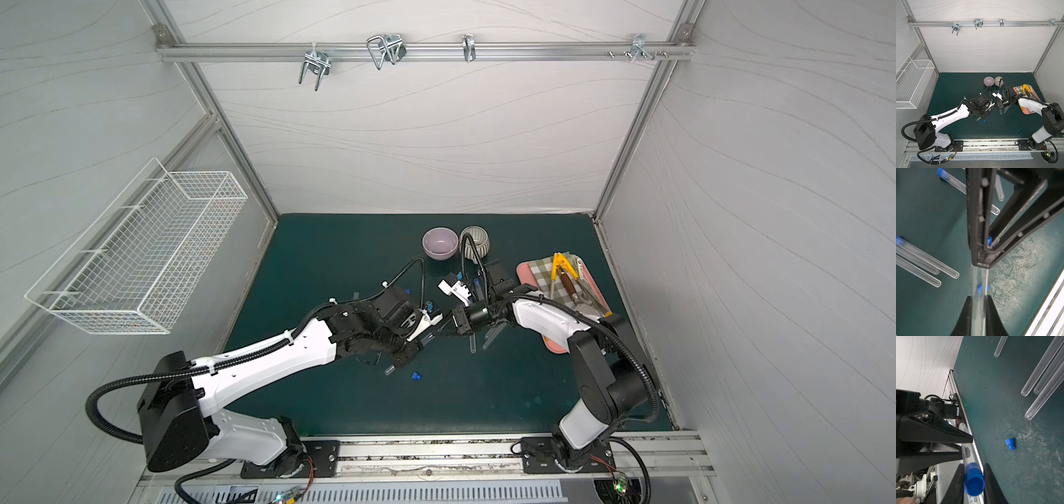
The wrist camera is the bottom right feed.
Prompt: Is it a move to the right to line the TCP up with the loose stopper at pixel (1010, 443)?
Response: yep

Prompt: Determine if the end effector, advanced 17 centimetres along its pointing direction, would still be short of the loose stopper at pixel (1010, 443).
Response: nope

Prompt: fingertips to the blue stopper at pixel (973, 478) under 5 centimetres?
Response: yep

